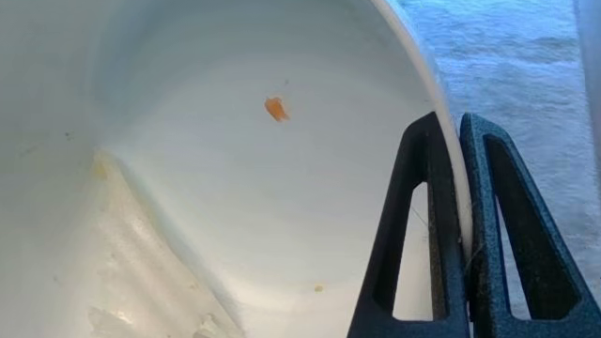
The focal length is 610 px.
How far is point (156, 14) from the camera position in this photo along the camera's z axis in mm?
169

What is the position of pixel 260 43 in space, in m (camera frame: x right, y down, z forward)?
(-0.010, -0.033, 0.166)

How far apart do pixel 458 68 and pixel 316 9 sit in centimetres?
109.9

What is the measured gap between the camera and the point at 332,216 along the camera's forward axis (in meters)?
0.178

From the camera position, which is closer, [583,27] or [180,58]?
[180,58]

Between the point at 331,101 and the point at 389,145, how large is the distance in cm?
1.9

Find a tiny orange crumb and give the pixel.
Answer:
(275, 107)

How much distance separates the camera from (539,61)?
46.03 inches

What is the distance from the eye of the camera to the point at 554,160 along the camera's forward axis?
3.304 feet

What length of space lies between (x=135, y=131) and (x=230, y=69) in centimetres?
3.8

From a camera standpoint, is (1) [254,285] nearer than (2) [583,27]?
Yes

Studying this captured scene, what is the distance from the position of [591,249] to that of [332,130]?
0.852m

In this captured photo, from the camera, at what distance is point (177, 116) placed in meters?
0.187

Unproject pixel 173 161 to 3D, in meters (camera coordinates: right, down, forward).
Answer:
(-0.037, -0.002, 0.191)

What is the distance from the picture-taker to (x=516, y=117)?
107.3 cm

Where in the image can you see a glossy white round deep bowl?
(113,133)

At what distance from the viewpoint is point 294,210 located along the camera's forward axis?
0.603 feet

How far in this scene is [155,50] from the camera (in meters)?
0.178
